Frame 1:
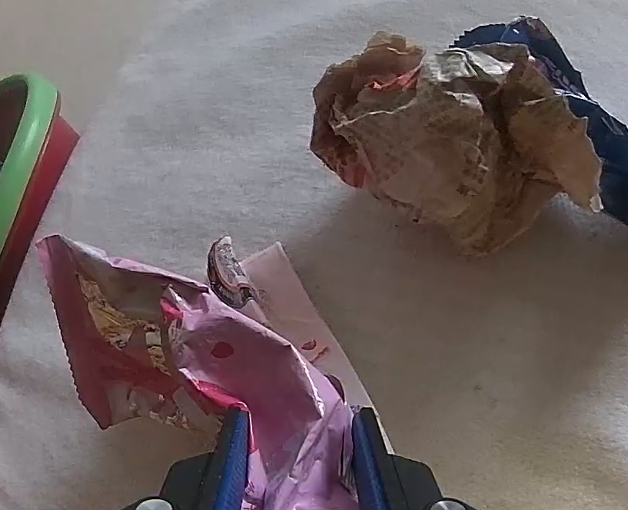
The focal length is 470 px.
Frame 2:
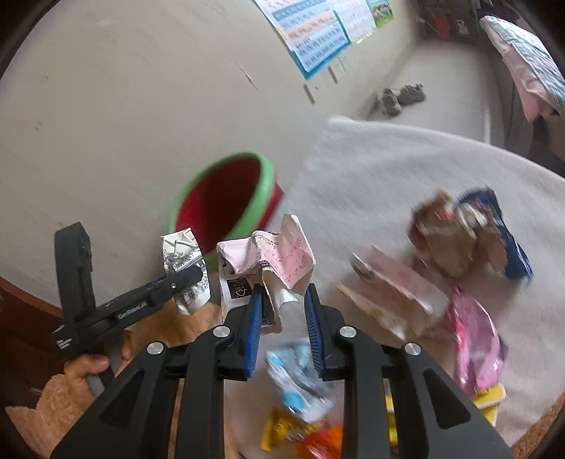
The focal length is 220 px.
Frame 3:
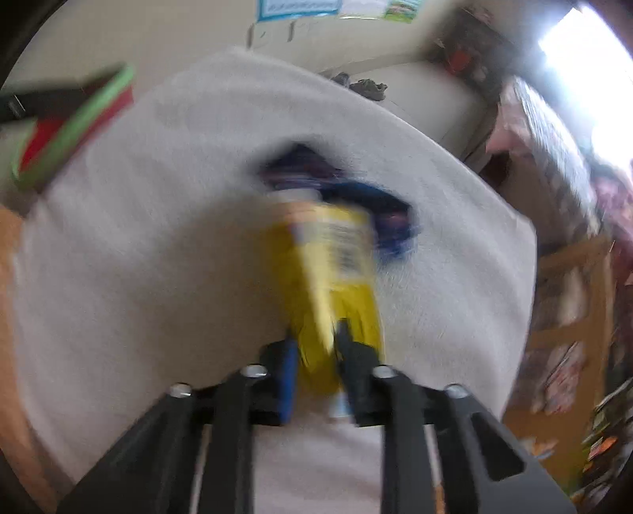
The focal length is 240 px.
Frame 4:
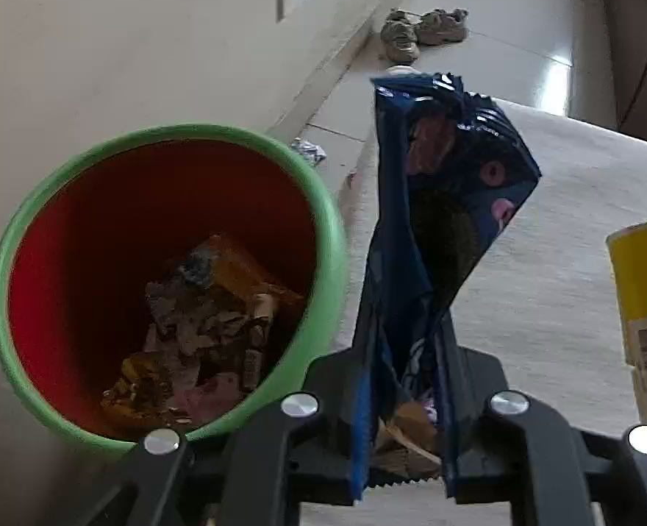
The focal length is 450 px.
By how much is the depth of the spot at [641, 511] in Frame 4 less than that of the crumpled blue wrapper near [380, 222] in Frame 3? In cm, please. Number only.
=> 10.1
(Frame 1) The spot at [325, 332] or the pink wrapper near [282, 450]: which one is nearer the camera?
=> pink wrapper near [282, 450]
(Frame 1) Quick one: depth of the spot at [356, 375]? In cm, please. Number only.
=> 17.7
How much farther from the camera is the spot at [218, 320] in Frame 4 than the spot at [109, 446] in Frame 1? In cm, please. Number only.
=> 20.7
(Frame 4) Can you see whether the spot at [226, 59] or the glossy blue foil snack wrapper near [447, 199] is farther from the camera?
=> spot at [226, 59]
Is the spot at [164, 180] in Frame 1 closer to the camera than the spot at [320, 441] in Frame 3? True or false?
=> false
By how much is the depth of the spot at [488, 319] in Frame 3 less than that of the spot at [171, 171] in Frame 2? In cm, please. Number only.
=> 29.4
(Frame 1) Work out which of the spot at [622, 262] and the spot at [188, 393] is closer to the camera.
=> spot at [188, 393]
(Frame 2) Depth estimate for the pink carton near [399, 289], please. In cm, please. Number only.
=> 16.5
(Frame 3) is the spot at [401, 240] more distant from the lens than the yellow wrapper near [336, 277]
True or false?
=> true
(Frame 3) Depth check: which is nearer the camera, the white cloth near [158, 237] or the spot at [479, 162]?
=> white cloth near [158, 237]
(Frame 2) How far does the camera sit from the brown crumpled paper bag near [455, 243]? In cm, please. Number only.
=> 13.8
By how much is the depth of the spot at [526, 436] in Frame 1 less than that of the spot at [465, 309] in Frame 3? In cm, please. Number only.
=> 2.6
